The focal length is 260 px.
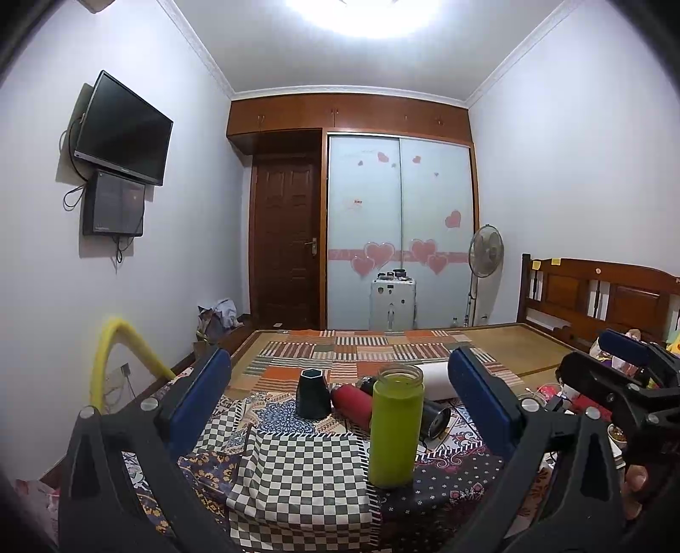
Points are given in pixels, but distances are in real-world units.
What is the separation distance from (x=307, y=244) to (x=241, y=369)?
6.697ft

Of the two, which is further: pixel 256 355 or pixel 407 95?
pixel 407 95

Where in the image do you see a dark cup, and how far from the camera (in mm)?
(313,393), 452 mm

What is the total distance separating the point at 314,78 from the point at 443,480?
2764 millimetres

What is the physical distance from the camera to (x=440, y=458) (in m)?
0.31

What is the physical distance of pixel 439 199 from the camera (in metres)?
2.30

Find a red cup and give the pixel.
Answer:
(352, 403)

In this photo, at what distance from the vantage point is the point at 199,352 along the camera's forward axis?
1.74m

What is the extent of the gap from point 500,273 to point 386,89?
2.06 metres

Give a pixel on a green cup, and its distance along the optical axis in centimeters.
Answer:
(396,425), 25.2 centimeters

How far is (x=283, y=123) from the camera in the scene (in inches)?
86.32

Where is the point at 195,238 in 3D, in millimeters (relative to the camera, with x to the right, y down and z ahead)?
(-1148, -288, 1840)

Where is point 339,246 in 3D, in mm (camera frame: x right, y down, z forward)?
(-8, -247, 2360)

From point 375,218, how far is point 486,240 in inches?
39.65

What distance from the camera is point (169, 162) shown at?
134.7cm

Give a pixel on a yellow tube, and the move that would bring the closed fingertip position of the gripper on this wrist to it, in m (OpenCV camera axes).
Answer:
(140, 346), offset (-1.088, 0.358, 0.946)

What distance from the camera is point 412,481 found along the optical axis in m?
0.27

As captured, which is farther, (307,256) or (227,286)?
(307,256)

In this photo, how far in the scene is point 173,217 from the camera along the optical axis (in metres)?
1.50

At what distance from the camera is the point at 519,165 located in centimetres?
153.5

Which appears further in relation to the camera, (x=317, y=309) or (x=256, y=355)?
(x=317, y=309)
